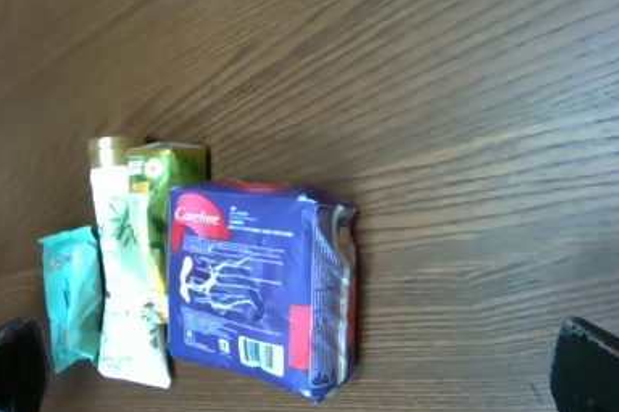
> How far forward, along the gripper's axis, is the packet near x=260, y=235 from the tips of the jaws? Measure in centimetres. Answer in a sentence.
Measured along the approach axis, the fingertips are short of the packet near x=260, y=235 by 19.5 cm.
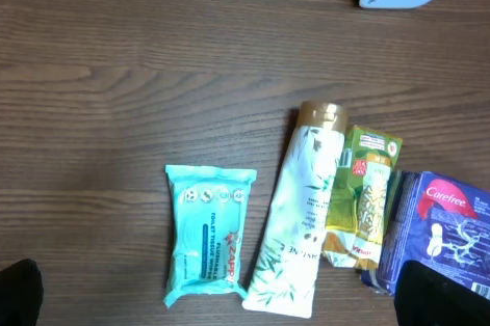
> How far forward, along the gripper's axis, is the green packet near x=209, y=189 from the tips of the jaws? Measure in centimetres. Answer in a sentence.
Measured along the approach axis, the fingertips are short of the green packet near x=209, y=189 by 20.5 cm.
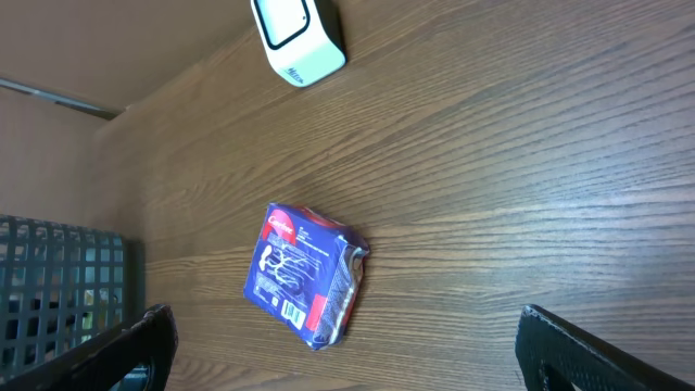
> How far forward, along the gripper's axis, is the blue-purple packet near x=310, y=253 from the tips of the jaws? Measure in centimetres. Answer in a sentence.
Measured along the approach axis, the fingertips are short of the blue-purple packet near x=310, y=253 by 23.3 cm.
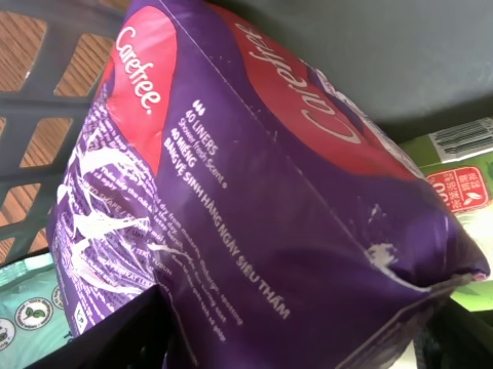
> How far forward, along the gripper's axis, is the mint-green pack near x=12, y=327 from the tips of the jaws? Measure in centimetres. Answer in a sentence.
Measured along the approach axis, the fingertips are short of the mint-green pack near x=12, y=327 by 3.5 cm.
